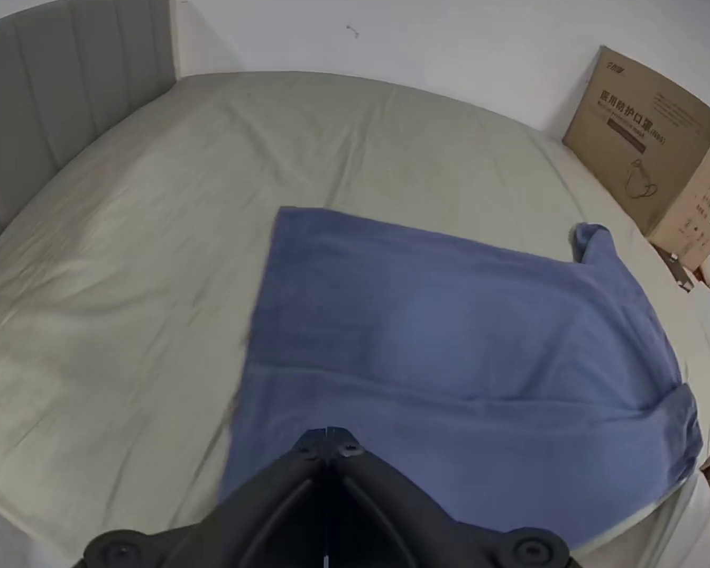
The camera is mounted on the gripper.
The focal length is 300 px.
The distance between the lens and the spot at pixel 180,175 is 0.359 meters.
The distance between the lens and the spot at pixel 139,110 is 0.555 meters.
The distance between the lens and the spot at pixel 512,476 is 0.187 meters.
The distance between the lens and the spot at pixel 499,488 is 0.181 meters.
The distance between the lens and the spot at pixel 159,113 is 0.528 meters.
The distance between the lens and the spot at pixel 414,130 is 0.581 meters.
